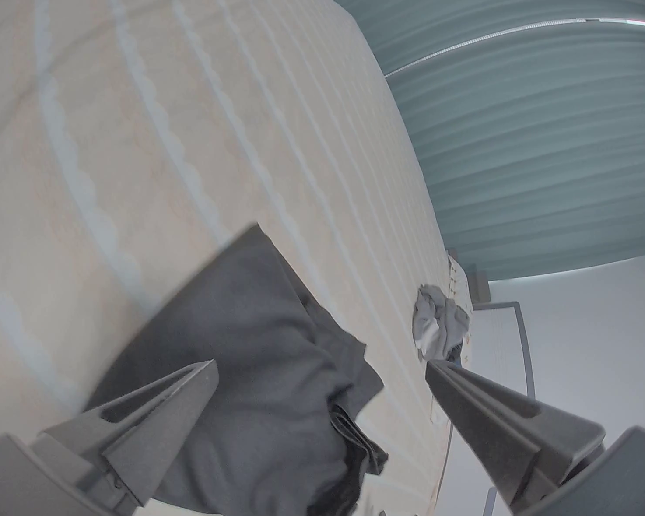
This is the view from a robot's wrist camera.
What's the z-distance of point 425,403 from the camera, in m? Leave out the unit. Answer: 0.602
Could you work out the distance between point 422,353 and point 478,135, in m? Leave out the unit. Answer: 1.359
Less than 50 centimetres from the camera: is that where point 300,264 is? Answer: yes
